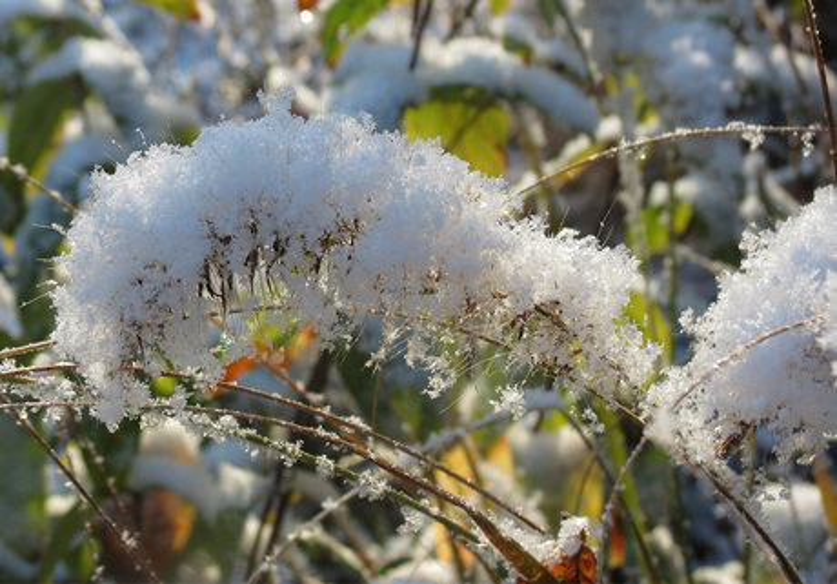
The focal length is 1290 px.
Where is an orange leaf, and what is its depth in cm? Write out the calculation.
Location: (514, 552)
Opposite edges: (468, 513), (584, 583)
Apparent size = sqrt((584 - 468)^2 + (583 - 513)^2) = 135 px
Real size ≈ 2.6 cm
Distance from the camera = focal length * real size / apparent size = 1290 * 2.6 / 135 = 24.8 cm
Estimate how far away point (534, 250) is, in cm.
23.8
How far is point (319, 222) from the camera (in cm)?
22.4
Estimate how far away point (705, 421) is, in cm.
24.3
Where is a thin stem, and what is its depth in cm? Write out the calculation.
Location: (674, 135)
Opposite edges: (517, 193), (826, 131)
Apparent size = sqrt((826 - 517)^2 + (193 - 131)^2) = 315 px
Real size ≈ 6.5 cm
Distance from the camera = focal length * real size / apparent size = 1290 * 6.5 / 315 = 26.6 cm
